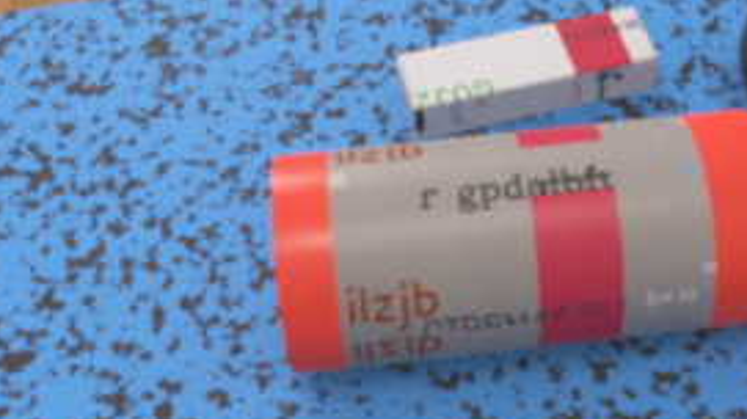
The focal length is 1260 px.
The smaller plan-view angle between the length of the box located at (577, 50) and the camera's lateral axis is 12°.
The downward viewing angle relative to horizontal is 53°.
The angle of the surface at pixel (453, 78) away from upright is 90°.
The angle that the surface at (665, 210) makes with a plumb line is 62°.
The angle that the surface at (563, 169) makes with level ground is 0°.
